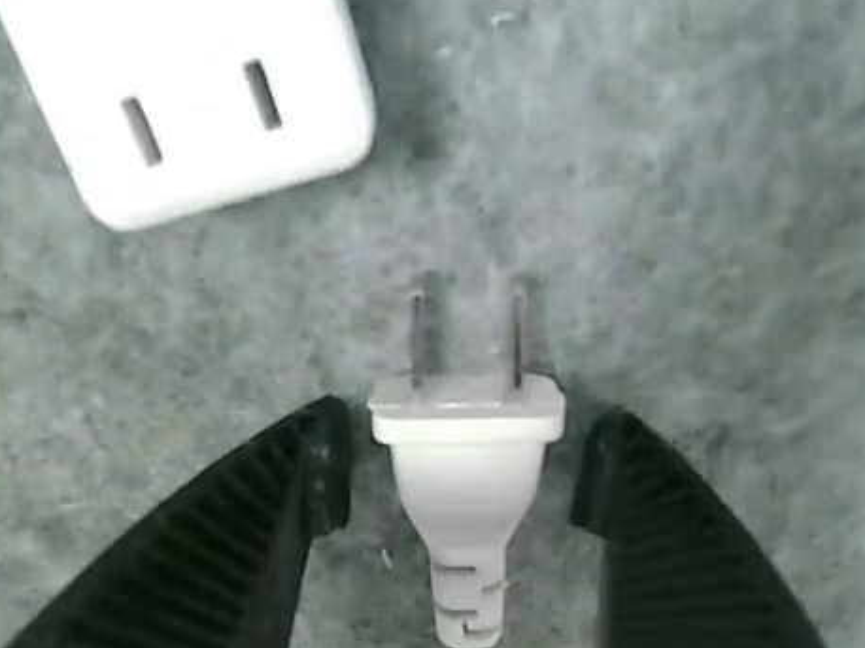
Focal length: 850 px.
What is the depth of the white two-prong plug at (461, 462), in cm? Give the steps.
Physical span ≈ 2.1 cm
Edges: (377, 437), (538, 486)
Apparent span = √((538 − 377)² + (486 − 437)²) = 168 px
Depth = focal length × physical span ÷ apparent span = 850 × 2.1 ÷ 168 = 10.6 cm
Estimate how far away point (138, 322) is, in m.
0.11
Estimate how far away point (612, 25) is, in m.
0.10
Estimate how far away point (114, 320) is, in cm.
10.7
